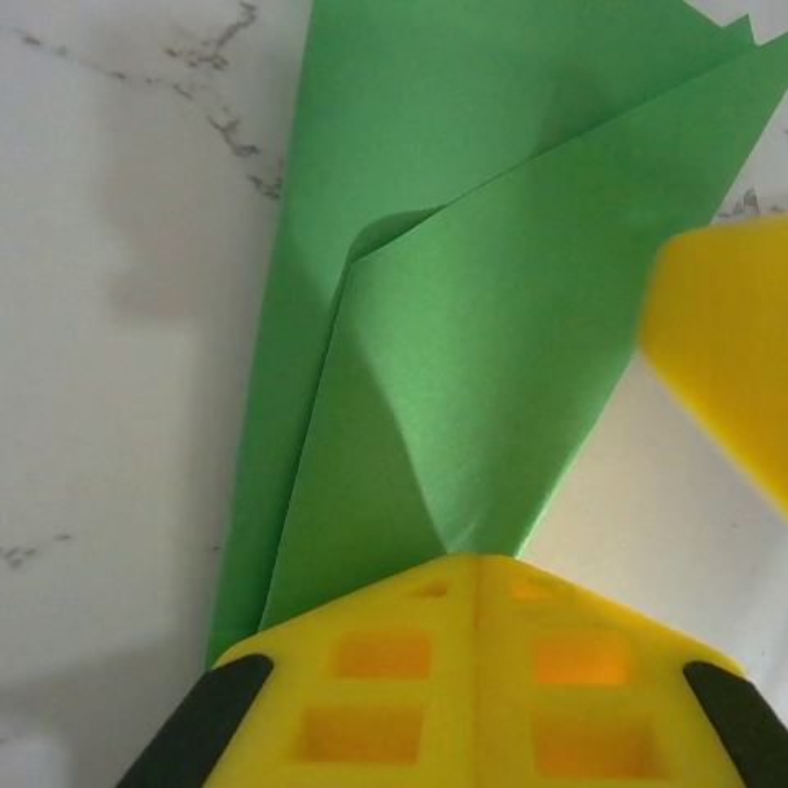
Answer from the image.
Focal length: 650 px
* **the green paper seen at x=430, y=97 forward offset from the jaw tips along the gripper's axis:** 23 millimetres.
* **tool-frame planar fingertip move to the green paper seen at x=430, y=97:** 7 millimetres left, 65 millimetres up.
